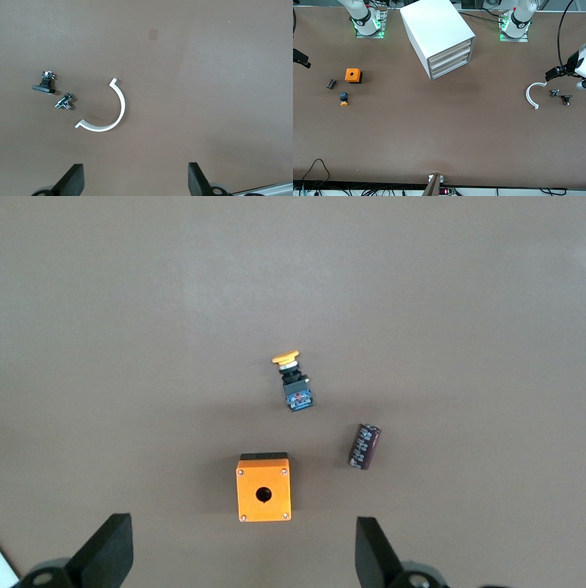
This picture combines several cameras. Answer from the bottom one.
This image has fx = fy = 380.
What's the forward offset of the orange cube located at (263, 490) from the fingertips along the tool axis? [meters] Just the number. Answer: 0.356
